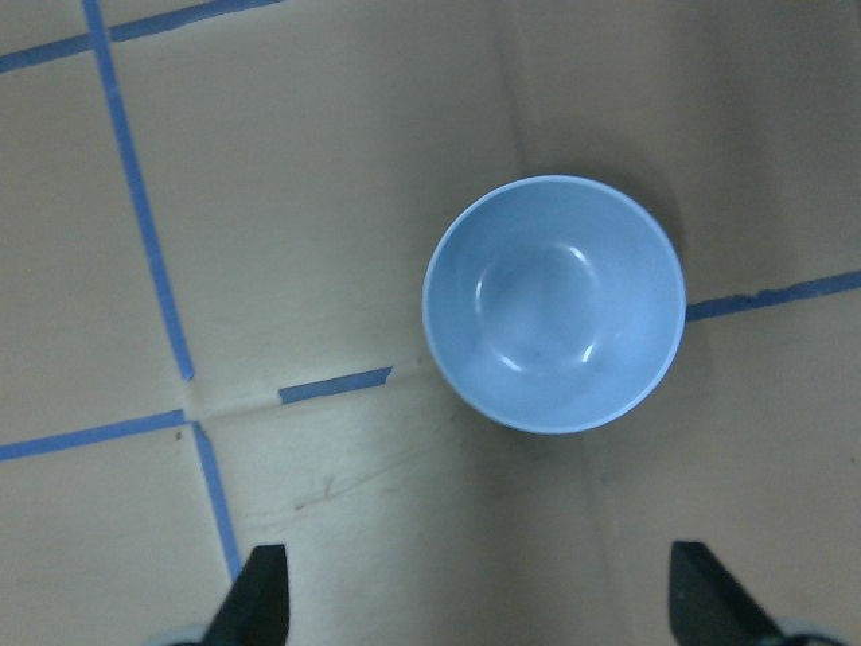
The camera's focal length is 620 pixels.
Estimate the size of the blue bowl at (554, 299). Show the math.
Physical size ≈ 14.4 cm
Opposite edges: (423, 304), (685, 304)
Size in pixels = 685 − 423 = 262 px
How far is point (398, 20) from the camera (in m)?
0.406
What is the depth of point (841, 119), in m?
0.396
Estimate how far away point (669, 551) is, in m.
0.420
